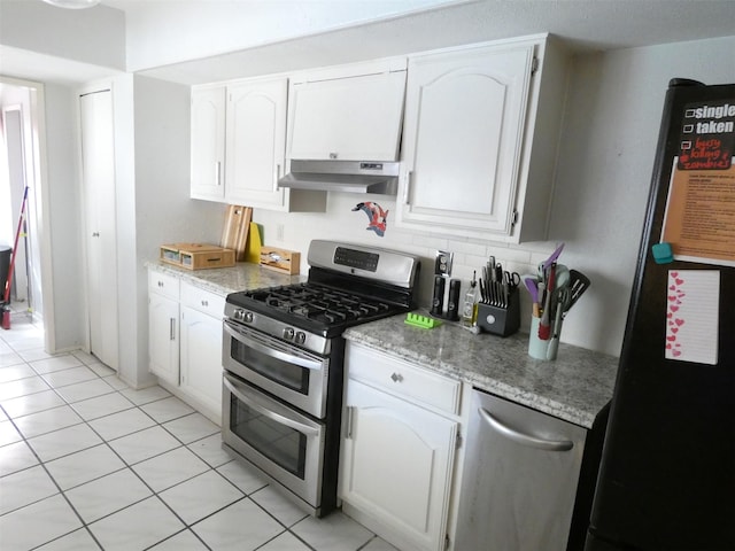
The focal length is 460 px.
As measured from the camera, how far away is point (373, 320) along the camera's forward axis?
2086 mm

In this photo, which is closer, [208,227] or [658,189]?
[658,189]

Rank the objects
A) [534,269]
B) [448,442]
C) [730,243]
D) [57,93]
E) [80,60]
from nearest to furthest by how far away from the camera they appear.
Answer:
[730,243]
[448,442]
[534,269]
[80,60]
[57,93]

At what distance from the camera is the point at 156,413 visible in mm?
2955

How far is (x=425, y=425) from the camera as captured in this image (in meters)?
1.74

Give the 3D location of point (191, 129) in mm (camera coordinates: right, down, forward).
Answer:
(-1225, -1018, 3219)

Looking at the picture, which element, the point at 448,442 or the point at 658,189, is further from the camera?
the point at 448,442

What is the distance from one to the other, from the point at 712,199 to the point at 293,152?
1.96m

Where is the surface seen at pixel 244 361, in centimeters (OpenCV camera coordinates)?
(-62, 43, 233)

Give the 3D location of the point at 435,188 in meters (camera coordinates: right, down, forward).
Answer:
(0.29, -0.37, 1.99)

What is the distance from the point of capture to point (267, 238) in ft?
10.6

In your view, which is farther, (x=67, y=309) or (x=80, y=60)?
(x=67, y=309)

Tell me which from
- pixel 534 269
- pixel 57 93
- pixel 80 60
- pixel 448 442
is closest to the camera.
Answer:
pixel 448 442

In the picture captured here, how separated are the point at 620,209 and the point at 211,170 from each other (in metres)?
2.44

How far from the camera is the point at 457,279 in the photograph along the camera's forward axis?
2.21 m

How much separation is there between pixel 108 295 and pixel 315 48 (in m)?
2.46

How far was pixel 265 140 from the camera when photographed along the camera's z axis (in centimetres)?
269

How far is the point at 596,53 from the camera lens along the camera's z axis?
185 centimetres

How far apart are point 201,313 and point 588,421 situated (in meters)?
2.17

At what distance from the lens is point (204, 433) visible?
9.05 feet

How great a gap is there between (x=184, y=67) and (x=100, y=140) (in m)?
1.06

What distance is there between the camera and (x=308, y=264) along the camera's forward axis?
2.89 metres

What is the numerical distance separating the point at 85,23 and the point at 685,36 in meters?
3.06
